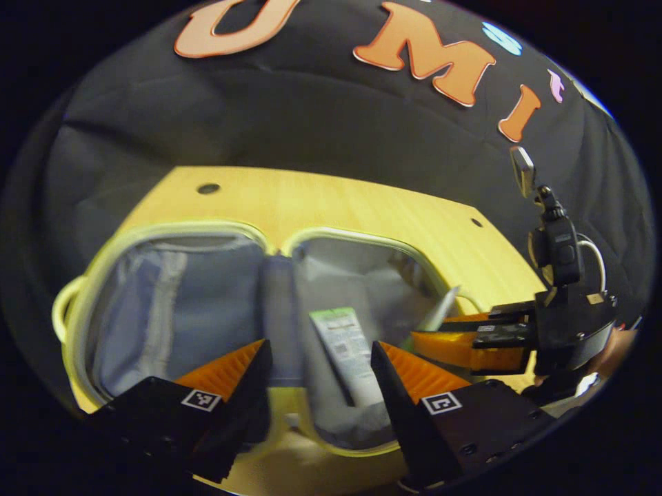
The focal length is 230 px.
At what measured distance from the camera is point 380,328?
0.917ft

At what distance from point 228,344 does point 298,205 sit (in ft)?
1.239

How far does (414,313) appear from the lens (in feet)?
0.927

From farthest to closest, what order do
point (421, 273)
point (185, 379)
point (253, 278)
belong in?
point (421, 273), point (253, 278), point (185, 379)

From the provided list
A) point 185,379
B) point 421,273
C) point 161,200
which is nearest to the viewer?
point 185,379

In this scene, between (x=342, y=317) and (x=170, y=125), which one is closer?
(x=342, y=317)

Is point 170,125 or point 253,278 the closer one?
point 253,278

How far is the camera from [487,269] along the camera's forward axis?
0.484m

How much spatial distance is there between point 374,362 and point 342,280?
21.4 centimetres

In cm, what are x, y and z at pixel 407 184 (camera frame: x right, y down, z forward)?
(26.2, -24.4, 69.2)

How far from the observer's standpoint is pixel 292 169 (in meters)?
0.587

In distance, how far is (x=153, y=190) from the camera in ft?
1.379

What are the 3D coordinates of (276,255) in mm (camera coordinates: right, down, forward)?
(-64, 11, 254)

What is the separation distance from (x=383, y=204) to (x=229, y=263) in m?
0.461

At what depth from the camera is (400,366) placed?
0.102 metres

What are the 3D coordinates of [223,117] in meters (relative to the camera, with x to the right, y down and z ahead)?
(-0.260, -0.367, 0.403)

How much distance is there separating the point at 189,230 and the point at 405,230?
452mm

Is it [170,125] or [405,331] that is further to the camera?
[170,125]

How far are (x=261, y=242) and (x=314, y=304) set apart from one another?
11.5cm

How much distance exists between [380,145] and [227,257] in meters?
0.519

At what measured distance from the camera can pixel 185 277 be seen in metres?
0.230

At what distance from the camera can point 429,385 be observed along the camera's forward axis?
7.9cm

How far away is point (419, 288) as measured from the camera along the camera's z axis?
309mm
